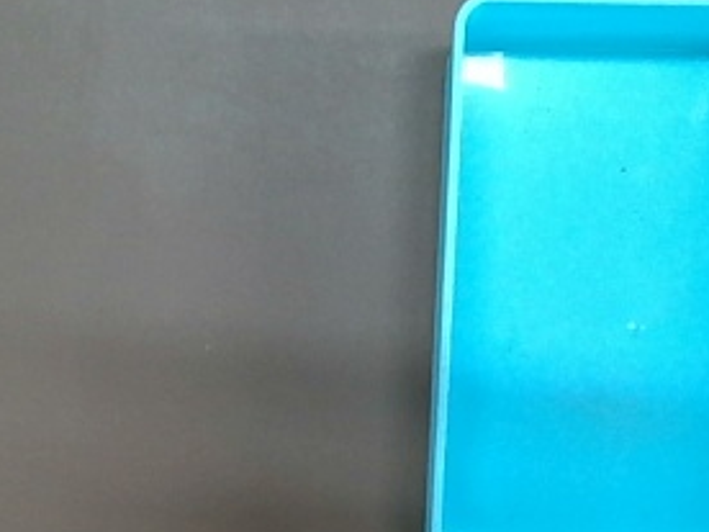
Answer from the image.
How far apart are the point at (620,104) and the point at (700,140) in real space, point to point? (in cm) 4.7 cm
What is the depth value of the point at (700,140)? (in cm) 55.8 cm
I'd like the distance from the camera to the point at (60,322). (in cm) 55.4 cm
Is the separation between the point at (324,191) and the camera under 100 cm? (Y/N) Y
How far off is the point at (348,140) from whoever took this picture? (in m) 0.553 m
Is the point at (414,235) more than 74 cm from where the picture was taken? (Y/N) N
